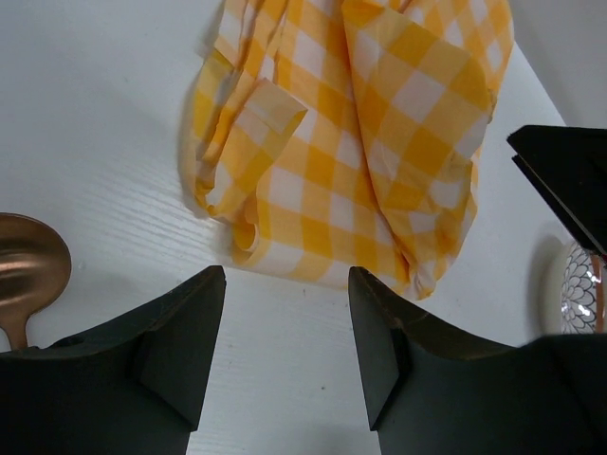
1. Turning the image 90 degrees clockwise, in which half would the copper spoon at x=34, y=255 land, bottom or top?
A. top
B. bottom
A
2. Pulling the copper spoon at x=34, y=255 toward the side edge of the photo it's closest to: left or right?
A. right
B. left
B
